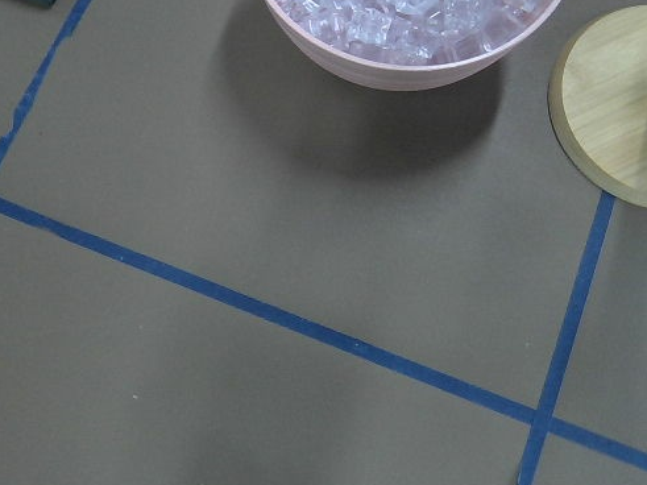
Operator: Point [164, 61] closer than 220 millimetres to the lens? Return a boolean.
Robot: false
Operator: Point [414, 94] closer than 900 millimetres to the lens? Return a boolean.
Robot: true
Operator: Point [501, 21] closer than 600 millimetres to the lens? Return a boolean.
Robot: true
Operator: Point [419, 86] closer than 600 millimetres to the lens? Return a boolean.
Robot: true
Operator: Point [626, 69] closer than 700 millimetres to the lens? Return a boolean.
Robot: true
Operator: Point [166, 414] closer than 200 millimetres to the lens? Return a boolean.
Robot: false
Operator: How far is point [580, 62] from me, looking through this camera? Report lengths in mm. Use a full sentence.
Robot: The distance between the camera and point [580, 62] comes out to 421 millimetres.
